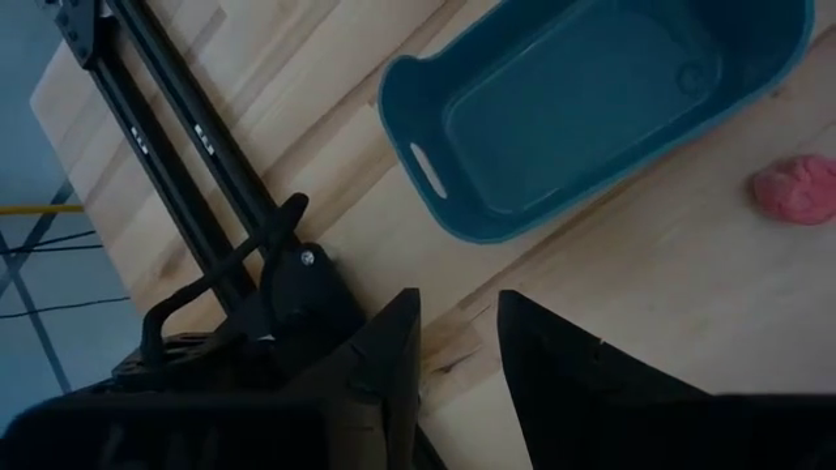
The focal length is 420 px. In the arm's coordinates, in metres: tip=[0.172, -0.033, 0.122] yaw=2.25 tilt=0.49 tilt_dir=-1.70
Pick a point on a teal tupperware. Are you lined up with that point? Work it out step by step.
Teal tupperware: pixel (575, 110)
Where the gripper would land: (525, 272)
Error right in the picture: about 0.028 m
Error up in the picture: about 0.087 m
Picture right, in the arm's axes = (cos(yaw), sin(yaw)) = (cos(2.25), sin(2.25)) = (-0.628, 0.778)
Picture up, in the arm's axes = (-sin(yaw), cos(yaw)) = (-0.778, -0.628)
Move = error right * picture right + error up * picture up = 0.028 * (-0.628, 0.778) + 0.087 * (-0.778, -0.628) = (-0.085, -0.033) m
Target = tip + move = (0.172, -0.033) + (-0.085, -0.033) = (0.087, -0.066) m
Length of the move = sqrt((-0.085)^2 + (-0.033)^2) = 0.091 m
Lined up (within 0.02 m)? 0.091 >= 0.02, so no
